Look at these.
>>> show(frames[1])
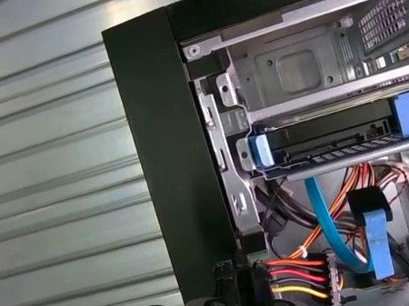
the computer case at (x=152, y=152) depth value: 0.18 meters
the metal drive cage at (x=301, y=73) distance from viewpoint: 0.33 meters
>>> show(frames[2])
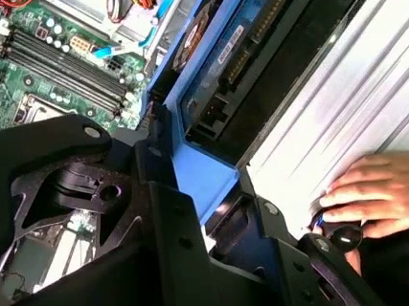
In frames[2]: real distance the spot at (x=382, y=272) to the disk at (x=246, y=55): 0.68 meters
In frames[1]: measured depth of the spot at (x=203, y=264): 0.18 meters
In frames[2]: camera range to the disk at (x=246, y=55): 0.13 meters
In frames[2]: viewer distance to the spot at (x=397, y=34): 0.44 meters
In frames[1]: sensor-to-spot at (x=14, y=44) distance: 0.37 meters
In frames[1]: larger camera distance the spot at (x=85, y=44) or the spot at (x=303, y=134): The spot at (x=85, y=44)
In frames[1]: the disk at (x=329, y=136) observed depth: 0.19 meters
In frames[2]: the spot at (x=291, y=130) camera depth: 0.48 meters
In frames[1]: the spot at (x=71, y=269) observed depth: 0.39 meters
